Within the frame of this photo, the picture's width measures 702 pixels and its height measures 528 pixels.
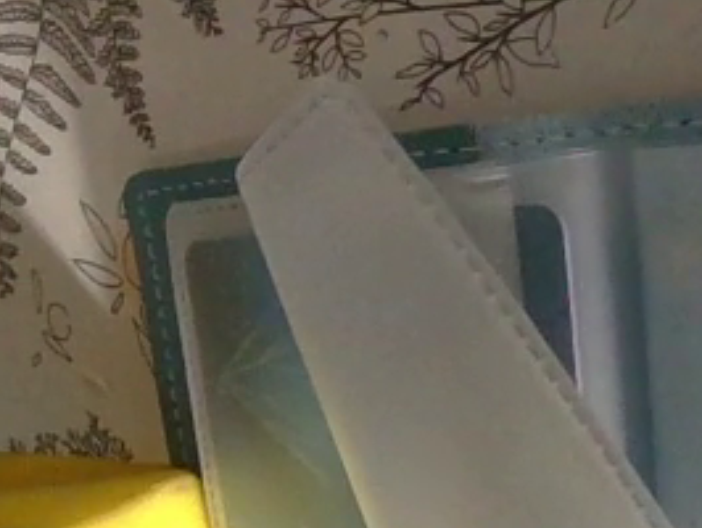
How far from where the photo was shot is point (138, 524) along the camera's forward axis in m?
0.129

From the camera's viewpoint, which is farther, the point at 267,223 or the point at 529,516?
the point at 267,223

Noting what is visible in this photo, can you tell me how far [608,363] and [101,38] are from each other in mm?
86

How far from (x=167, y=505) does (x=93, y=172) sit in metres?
0.051

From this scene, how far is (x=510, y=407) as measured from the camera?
108mm

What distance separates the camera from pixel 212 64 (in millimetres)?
139

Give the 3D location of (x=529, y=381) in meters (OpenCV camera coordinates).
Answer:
(0.019, 0.012, 0.107)

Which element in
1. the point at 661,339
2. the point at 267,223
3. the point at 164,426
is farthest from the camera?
the point at 164,426

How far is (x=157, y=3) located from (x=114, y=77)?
1.3cm

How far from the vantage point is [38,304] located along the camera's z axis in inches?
6.65

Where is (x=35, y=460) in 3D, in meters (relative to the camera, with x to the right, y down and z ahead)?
(-0.046, 0.029, 0.150)

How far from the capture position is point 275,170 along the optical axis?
0.416 feet

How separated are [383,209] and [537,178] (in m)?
0.018

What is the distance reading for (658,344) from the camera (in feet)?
0.341

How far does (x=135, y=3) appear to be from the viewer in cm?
14.6

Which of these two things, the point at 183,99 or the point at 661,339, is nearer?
the point at 661,339

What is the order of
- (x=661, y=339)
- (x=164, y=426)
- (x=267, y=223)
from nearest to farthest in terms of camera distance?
(x=661, y=339) → (x=267, y=223) → (x=164, y=426)

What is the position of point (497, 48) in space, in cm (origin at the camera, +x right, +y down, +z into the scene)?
(1.6, -2.3, 11.4)

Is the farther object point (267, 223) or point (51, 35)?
point (51, 35)

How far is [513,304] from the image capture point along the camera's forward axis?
0.109 m

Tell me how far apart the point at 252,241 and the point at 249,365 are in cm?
1.7

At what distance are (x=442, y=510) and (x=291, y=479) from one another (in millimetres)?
29

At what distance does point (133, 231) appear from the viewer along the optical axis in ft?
0.497
